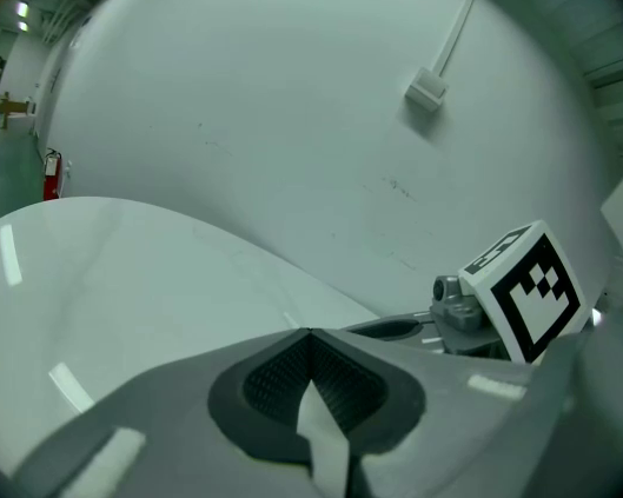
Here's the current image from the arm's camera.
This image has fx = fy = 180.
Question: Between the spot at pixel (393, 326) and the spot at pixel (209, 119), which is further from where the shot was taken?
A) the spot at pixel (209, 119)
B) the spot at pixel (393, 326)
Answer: A)

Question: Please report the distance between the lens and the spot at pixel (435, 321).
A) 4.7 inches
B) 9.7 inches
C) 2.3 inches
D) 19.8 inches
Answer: A)

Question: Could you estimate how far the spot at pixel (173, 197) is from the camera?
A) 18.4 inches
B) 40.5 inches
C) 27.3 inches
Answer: A)

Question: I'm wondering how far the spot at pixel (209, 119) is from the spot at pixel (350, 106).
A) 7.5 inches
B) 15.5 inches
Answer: B)

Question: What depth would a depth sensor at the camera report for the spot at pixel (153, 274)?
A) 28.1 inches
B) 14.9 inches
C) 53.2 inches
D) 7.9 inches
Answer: D)

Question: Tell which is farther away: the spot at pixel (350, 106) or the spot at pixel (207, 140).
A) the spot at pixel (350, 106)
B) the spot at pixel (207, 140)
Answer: B)

